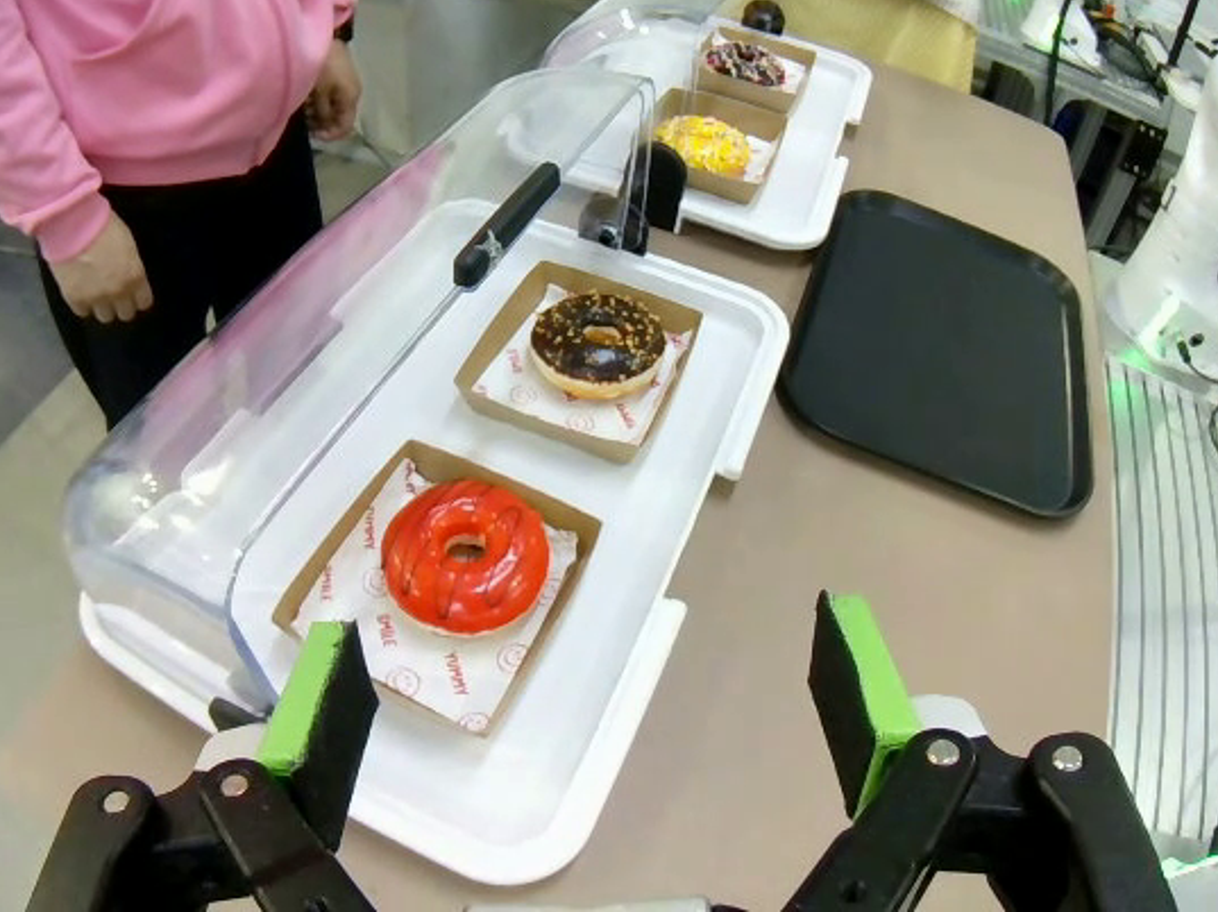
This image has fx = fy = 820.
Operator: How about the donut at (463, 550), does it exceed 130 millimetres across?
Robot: No.
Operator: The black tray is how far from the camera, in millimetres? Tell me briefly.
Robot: Roughly 616 millimetres.
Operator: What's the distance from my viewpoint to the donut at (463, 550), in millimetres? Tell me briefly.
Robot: Estimated at 454 millimetres.
